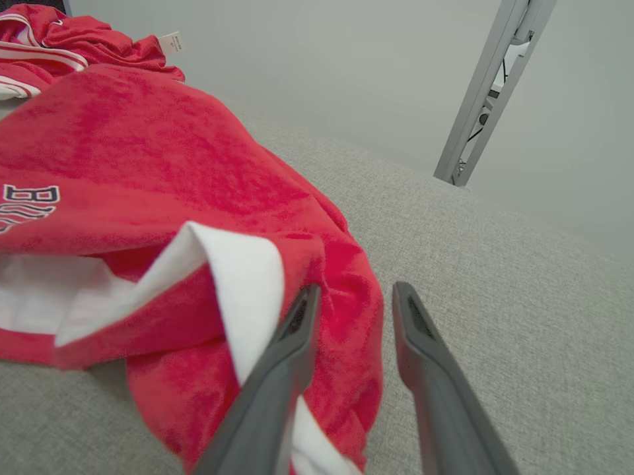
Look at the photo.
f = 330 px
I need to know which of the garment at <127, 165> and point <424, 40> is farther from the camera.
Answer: point <424, 40>
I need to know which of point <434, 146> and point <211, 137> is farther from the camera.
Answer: point <434, 146>
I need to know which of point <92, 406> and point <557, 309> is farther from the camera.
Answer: point <557, 309>
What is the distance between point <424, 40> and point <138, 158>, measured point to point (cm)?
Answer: 52
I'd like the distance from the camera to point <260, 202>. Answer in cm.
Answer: 16
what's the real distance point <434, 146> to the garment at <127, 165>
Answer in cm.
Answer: 55
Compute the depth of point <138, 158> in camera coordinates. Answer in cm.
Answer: 17
